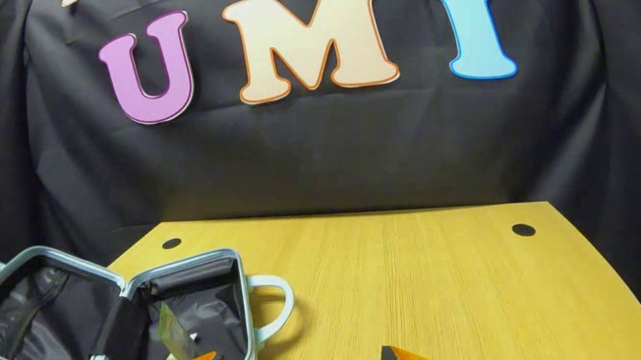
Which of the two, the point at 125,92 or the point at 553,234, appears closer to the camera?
the point at 553,234

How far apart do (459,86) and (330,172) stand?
1.350 ft

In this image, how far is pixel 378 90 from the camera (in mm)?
716

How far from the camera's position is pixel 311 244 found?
0.702 meters

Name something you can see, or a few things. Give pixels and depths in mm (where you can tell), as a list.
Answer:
- wooden table [455, 301]: 461 mm
- flat skin care pack [175, 330]

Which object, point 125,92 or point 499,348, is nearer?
point 499,348

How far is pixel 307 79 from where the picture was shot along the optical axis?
2.364 feet

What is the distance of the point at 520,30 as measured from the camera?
634 millimetres

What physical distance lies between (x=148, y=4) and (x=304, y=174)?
2.409 ft

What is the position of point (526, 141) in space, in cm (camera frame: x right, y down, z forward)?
(55.4, -14.0, 71.9)

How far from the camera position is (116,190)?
85.5 cm

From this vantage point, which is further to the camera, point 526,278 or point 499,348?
point 526,278

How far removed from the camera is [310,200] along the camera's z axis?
82.0 centimetres

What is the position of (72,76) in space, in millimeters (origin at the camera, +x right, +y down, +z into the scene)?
(-781, -427, 738)

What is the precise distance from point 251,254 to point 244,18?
2.174 ft

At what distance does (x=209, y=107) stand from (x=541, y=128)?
88.0 centimetres

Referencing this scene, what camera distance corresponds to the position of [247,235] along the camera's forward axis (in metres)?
0.776

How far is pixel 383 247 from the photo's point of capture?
655 millimetres
